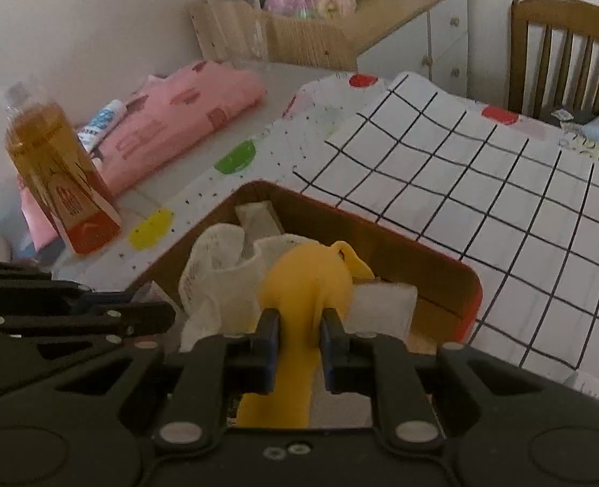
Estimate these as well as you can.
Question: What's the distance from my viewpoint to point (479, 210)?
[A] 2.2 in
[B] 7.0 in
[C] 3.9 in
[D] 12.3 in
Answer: [D] 12.3 in

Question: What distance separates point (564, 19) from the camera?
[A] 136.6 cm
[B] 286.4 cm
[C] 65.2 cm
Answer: [C] 65.2 cm

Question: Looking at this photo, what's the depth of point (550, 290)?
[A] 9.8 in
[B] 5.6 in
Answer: [A] 9.8 in

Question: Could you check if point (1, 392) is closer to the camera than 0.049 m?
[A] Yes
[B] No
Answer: [B] No

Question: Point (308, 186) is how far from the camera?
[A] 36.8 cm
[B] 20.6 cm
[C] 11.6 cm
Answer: [A] 36.8 cm

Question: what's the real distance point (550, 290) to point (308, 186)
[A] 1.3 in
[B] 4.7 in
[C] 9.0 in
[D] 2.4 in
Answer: [C] 9.0 in

